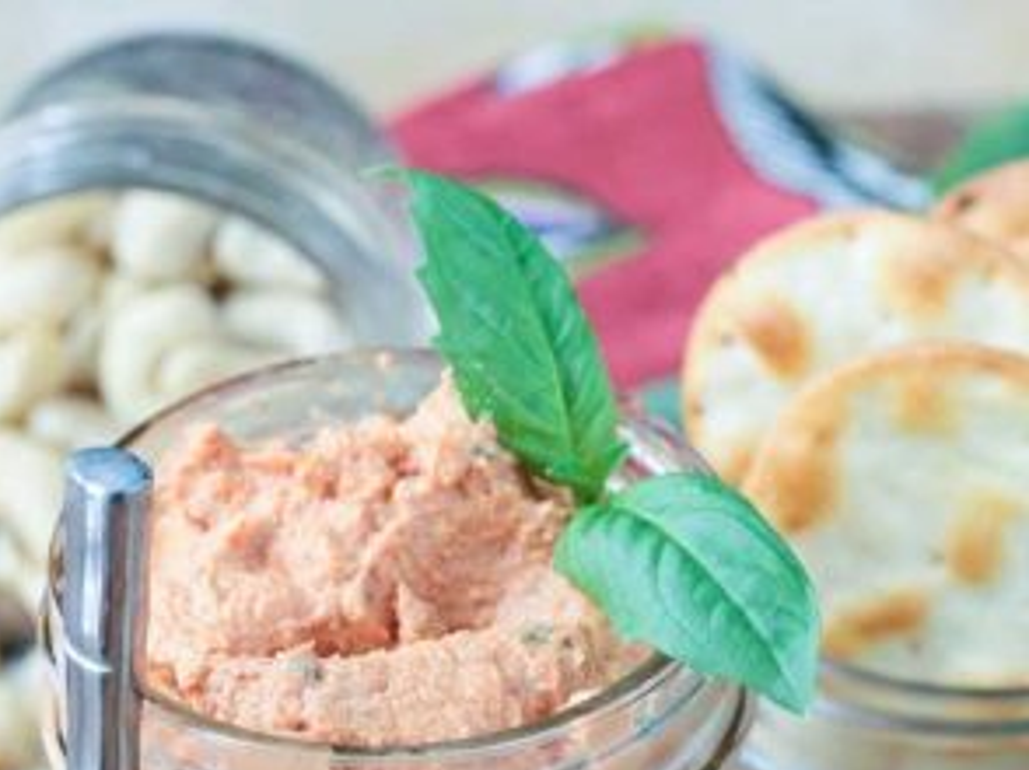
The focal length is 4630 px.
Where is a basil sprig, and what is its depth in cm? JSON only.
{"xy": [579, 442], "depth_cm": 47.6}
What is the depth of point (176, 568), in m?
0.472
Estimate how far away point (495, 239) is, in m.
0.474
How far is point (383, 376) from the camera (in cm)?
50.6
